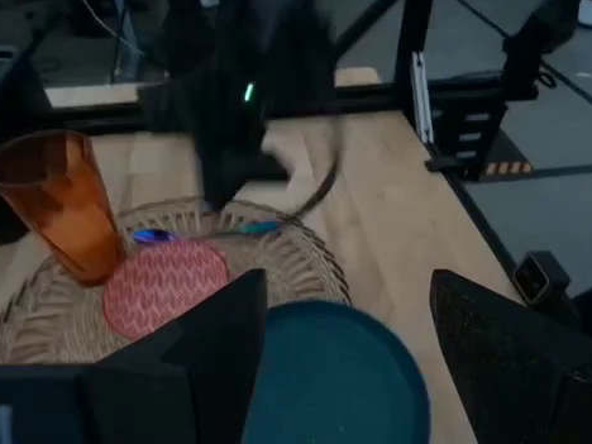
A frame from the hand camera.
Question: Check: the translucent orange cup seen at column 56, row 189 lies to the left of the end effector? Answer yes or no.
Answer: Yes

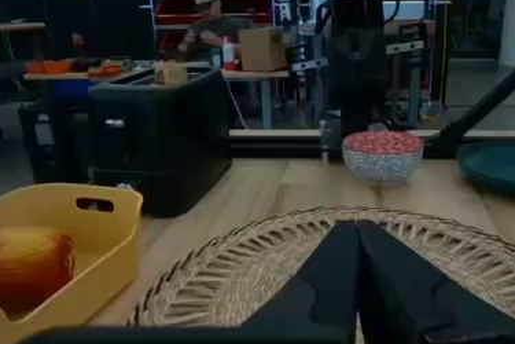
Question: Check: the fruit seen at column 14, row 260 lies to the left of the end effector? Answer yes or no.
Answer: Yes

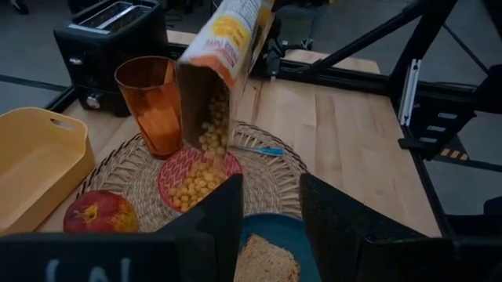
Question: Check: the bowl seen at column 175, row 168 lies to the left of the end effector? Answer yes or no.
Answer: Yes

